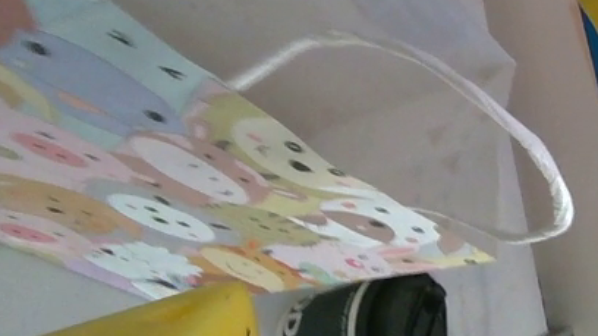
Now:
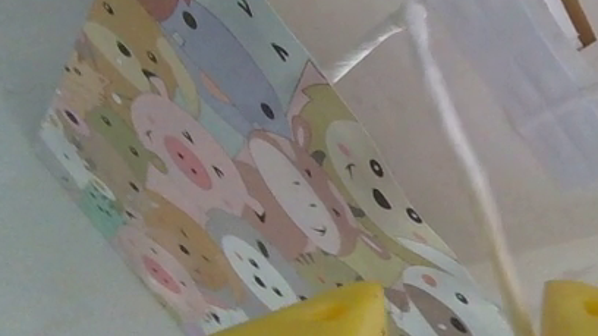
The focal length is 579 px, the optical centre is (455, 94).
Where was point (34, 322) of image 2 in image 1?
out of view
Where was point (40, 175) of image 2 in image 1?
out of view
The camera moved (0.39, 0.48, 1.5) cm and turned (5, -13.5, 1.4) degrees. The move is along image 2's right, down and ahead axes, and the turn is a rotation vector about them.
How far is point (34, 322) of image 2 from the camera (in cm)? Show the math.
In image 1: out of view, so can't triangulate
Depth: about 30.2 cm
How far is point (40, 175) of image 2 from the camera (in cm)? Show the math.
In image 1: out of view, so can't triangulate
Depth: about 32.7 cm
